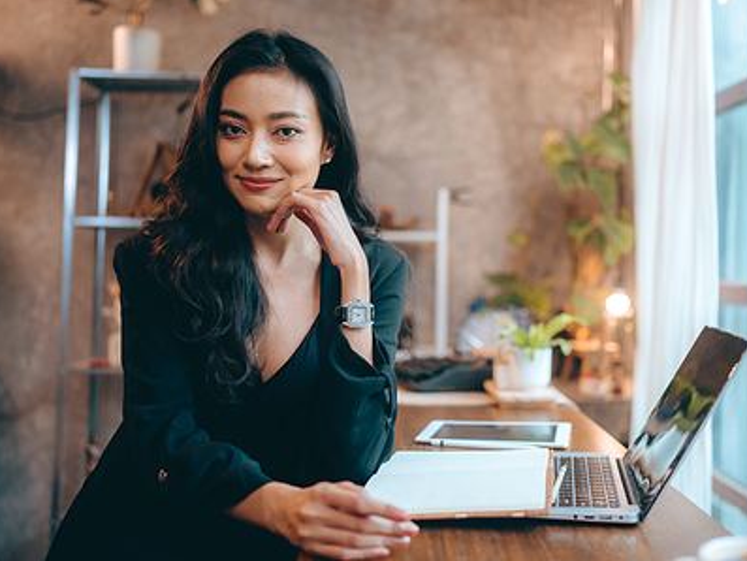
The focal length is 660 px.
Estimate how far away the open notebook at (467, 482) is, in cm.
95.5
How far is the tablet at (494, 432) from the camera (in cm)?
131.2
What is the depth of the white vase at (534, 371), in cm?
170.1
